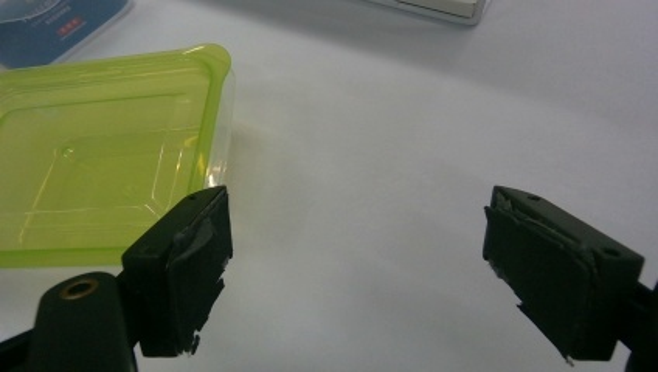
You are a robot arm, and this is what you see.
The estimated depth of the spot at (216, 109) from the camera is 15.4 centimetres.
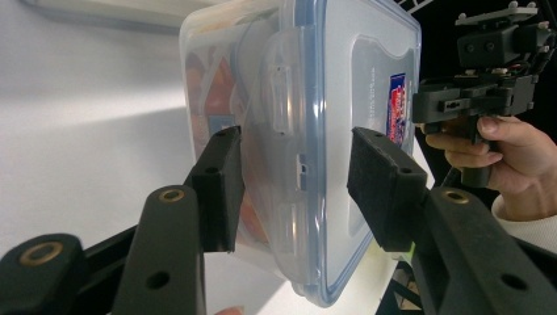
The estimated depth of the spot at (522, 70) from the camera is 25.9 centimetres.
